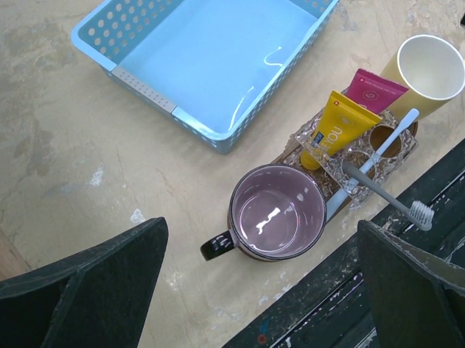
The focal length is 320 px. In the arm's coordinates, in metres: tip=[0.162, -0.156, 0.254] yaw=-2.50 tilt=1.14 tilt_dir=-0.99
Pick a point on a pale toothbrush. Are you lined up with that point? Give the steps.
Pale toothbrush: pixel (336, 200)
Where the gripper would land if lowered vertically: (247, 245)
Gap right in the image ≈ 0.100 m
Gap up in the image ≈ 0.054 m
Image right, in the arm's axes = (cos(yaw), sin(yaw)) = (cos(-2.50), sin(-2.50)) = (-0.801, -0.598)
Image up, in the arm's axes = (-sin(yaw), cos(yaw)) = (0.598, -0.801)
Move = gap right × image right + gap up × image up = 0.100 × (-0.801, -0.598) + 0.054 × (0.598, -0.801) = (-0.048, -0.103) m
New position = tip + move = (0.162, -0.156) + (-0.048, -0.103) = (0.114, -0.259) m
Distance to move = √((-0.048)² + (-0.103)²) = 0.114 m
Lined up (within 0.02 m)? 0.114 ≥ 0.02, so no
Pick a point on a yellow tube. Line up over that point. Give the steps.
Yellow tube: pixel (347, 120)
Where the gripper would land if lowered vertically: (247, 245)
Gap right in the image ≈ 0.081 m
Gap up in the image ≈ 0.103 m
Image right, in the arm's axes = (cos(yaw), sin(yaw)) = (cos(-2.50), sin(-2.50)) = (-0.801, -0.598)
Image up, in the arm's axes = (-sin(yaw), cos(yaw)) = (0.598, -0.801)
Move = gap right × image right + gap up × image up = 0.081 × (-0.801, -0.598) + 0.103 × (0.598, -0.801) = (-0.003, -0.131) m
New position = tip + move = (0.162, -0.156) + (-0.003, -0.131) = (0.159, -0.287) m
Distance to move = √((-0.003)² + (-0.131)²) = 0.131 m
Lined up before moving (within 0.02 m)? 0.131 ≥ 0.02, so no
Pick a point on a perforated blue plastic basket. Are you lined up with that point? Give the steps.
Perforated blue plastic basket: pixel (202, 51)
Where the gripper would land if lowered vertically: (247, 245)
Gap right in the image ≈ -0.067 m
Gap up in the image ≈ 0.275 m
Image right, in the arm's axes = (cos(yaw), sin(yaw)) = (cos(-2.50), sin(-2.50)) = (-0.801, -0.598)
Image up, in the arm's axes = (-sin(yaw), cos(yaw)) = (0.598, -0.801)
Move = gap right × image right + gap up × image up = -0.067 × (-0.801, -0.598) + 0.275 × (0.598, -0.801) = (0.218, -0.180) m
New position = tip + move = (0.162, -0.156) + (0.218, -0.180) = (0.380, -0.336) m
Distance to move = √(0.218² + (-0.180)²) = 0.283 m
Lined up (within 0.02 m)? 0.283 ≥ 0.02, so no
